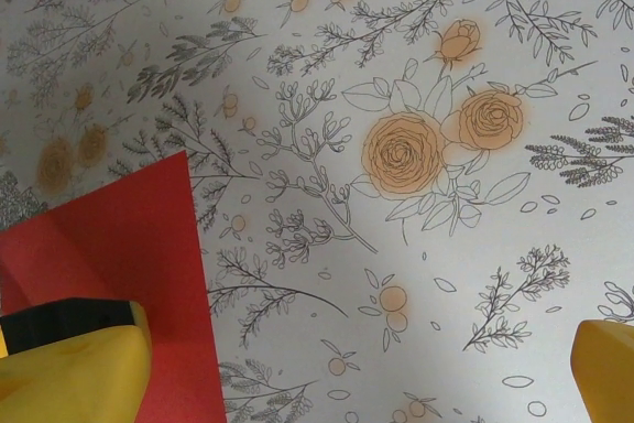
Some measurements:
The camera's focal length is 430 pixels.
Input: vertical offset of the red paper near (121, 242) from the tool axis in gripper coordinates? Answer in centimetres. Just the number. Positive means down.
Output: 7.6
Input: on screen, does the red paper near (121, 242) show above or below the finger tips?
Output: above
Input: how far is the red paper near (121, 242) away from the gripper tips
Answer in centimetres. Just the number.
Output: 22.9
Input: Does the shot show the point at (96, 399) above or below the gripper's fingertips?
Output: below
